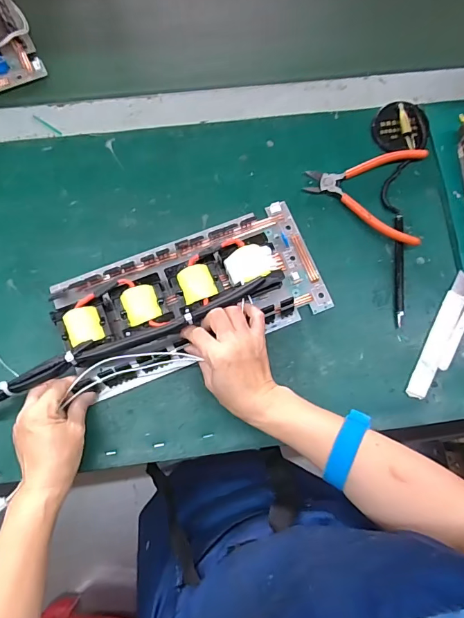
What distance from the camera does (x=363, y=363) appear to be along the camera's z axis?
452mm

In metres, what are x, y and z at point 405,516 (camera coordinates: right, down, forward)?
(0.132, 0.158, 0.312)

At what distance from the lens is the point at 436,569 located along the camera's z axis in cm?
20.2

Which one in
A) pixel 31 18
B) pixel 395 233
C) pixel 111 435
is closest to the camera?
pixel 111 435

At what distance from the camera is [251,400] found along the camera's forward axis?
1.247 feet

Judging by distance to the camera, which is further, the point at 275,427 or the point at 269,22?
the point at 269,22

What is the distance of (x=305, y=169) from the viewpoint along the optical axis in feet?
1.643

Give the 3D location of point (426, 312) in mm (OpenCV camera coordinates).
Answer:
(221, 4, 465)

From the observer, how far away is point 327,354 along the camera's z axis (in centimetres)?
45.4

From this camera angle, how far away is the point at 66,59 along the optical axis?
531 millimetres

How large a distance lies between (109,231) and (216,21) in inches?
12.98

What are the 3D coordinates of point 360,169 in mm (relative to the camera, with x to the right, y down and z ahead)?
(154, -169, 492)

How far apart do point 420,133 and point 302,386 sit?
34.2cm

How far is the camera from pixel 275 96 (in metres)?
0.518

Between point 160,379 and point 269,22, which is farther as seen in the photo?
point 269,22

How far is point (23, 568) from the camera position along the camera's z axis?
31.2cm

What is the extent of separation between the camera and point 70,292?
1.482ft

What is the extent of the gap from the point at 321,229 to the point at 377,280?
0.088 meters

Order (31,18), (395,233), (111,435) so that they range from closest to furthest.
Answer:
(111,435) < (395,233) < (31,18)

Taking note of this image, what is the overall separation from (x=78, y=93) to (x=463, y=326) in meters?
0.543

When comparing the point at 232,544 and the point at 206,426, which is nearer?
the point at 232,544

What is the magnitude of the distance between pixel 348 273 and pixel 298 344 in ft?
0.336

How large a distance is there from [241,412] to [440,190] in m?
0.363
